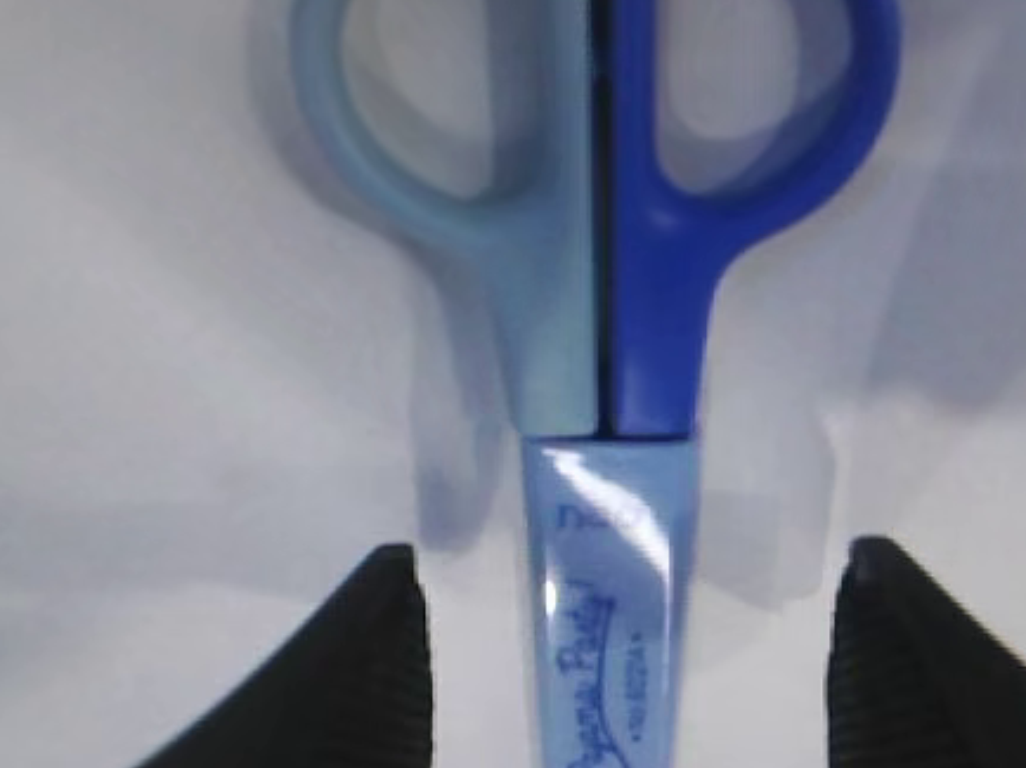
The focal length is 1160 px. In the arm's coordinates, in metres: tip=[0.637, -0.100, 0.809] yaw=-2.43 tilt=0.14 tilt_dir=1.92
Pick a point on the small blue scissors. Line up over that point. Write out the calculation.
Small blue scissors: at (599, 294)
Going straight down, the gripper lands at: (624, 568)
Gap right in the picture ~ -0.003 m
Gap up in the picture ~ 0.030 m
Picture right, in the arm's axes = (cos(yaw), sin(yaw)) = (cos(-2.43), sin(-2.43)) = (-0.757, -0.653)
Picture up, in the arm's axes = (-sin(yaw), cos(yaw)) = (0.653, -0.757)
Move = gap right * picture right + gap up * picture up = -0.003 * (-0.757, -0.653) + 0.030 * (0.653, -0.757) = (0.022, -0.021) m
Goal = tip + move = (0.637, -0.100) + (0.022, -0.021) = (0.659, -0.121) m
Distance to move = sqrt(0.022**2 + (-0.021)**2) = 0.030 m
Lined up before moving (within 0.02 m)? 0.030 >= 0.02, so no
